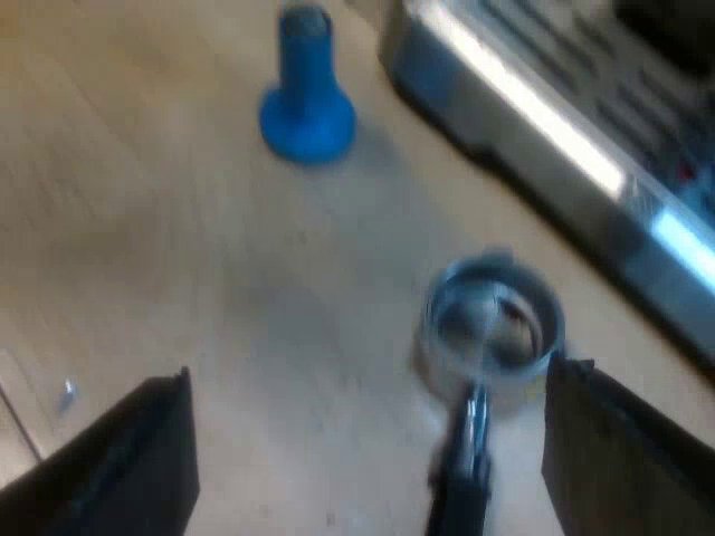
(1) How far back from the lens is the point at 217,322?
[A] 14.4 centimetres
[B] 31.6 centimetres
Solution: [B] 31.6 centimetres
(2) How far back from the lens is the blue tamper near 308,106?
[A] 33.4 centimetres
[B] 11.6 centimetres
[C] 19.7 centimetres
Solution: [A] 33.4 centimetres
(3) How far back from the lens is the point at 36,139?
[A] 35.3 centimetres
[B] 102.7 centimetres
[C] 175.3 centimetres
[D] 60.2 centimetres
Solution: [A] 35.3 centimetres
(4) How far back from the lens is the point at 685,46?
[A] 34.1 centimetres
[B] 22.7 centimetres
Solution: [A] 34.1 centimetres
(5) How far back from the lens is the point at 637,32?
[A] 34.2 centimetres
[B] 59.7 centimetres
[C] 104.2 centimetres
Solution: [A] 34.2 centimetres
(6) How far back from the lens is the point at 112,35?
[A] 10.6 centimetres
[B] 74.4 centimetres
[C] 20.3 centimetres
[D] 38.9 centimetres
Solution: [D] 38.9 centimetres
